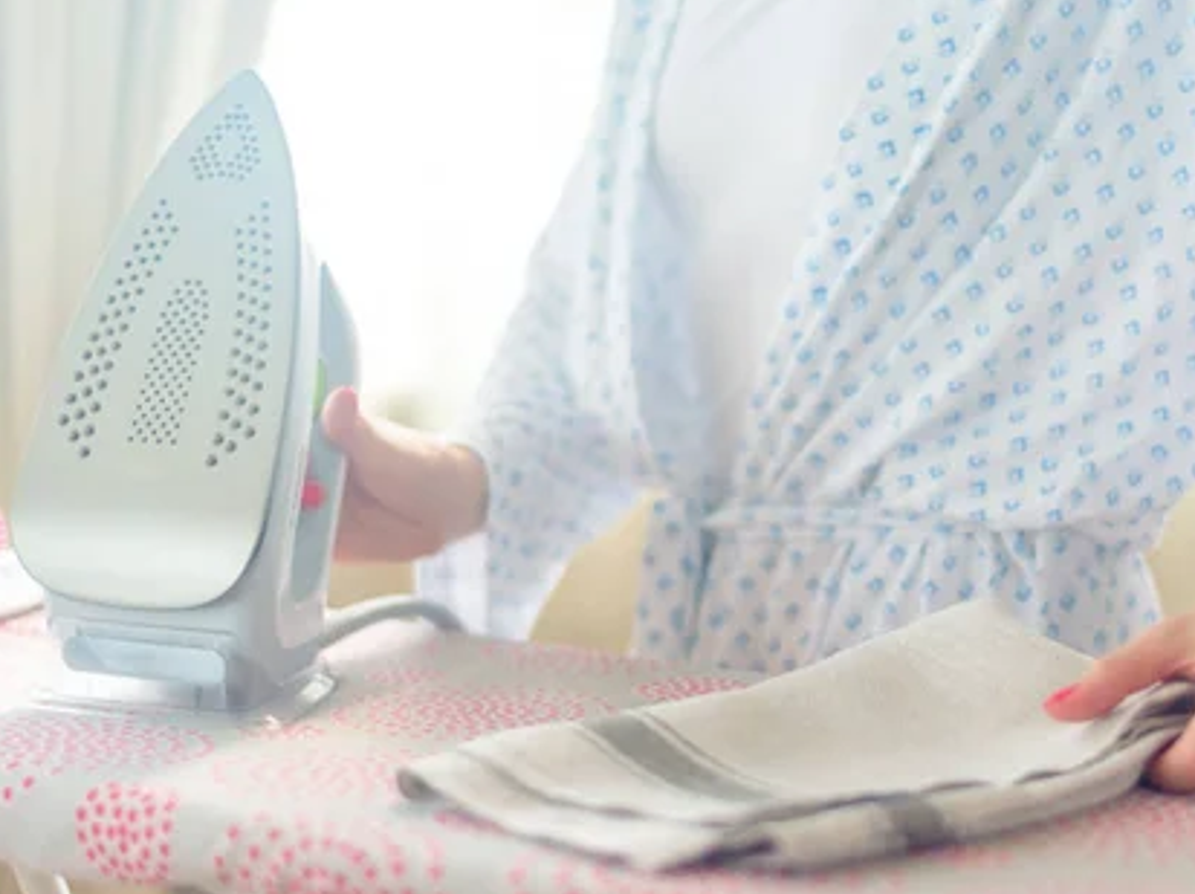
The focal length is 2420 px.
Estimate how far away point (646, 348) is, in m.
1.379
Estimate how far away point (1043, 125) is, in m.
1.245
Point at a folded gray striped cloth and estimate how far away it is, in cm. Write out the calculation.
Location: (823, 756)
Edges: (412, 797), (1193, 704)
Size in the image = sqrt((1193 - 412)^2 + (797 - 704)^2) = 787 px
Actual size: about 30.0 cm
Depth = focal length * actual size / size in the image = 2420 * 30.0 / 787 = 92.2 cm
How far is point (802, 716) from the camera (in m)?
0.969
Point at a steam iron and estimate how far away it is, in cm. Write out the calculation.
Location: (195, 444)
Edges: (177, 704), (241, 73)
Size in the image = sqrt((241 - 177)^2 + (704 - 73)^2) = 634 px
Actual size: about 28.3 cm
Depth = focal length * actual size / size in the image = 2420 * 28.3 / 634 = 108.0 cm
